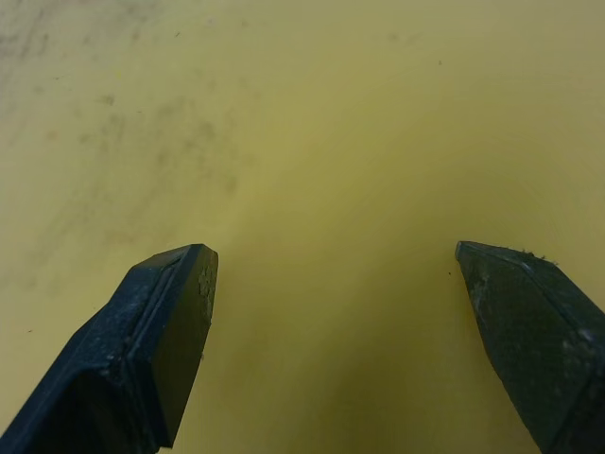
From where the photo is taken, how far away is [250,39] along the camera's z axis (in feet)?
0.54

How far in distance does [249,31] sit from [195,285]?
0.13m

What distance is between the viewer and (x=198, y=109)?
0.509 ft

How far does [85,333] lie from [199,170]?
0.291 ft

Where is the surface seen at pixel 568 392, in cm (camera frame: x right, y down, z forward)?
(4.3, 2.7, 6.0)

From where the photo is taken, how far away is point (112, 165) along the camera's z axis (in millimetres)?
153

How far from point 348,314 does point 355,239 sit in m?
0.02

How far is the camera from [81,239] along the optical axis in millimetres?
141

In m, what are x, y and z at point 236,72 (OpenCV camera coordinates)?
(-0.029, -0.067, 0.159)

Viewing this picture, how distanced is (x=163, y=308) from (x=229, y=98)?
11.1 centimetres

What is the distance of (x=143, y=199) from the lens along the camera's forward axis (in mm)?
142

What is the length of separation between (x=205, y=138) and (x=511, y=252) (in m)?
0.12

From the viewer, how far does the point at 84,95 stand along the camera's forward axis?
6.97 inches

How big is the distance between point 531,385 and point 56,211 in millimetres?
169

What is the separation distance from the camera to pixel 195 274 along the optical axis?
0.08 meters

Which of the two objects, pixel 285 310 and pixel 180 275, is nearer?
pixel 180 275

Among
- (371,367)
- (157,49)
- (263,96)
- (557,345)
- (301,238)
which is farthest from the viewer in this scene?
(157,49)

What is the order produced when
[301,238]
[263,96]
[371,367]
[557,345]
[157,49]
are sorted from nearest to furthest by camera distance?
[557,345], [371,367], [301,238], [263,96], [157,49]

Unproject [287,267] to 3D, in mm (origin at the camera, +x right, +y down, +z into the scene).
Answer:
(-5, 12, 113)

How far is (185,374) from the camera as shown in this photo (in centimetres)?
7.3

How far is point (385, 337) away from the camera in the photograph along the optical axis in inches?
3.80

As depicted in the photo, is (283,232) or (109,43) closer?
(283,232)

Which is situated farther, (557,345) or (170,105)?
(170,105)
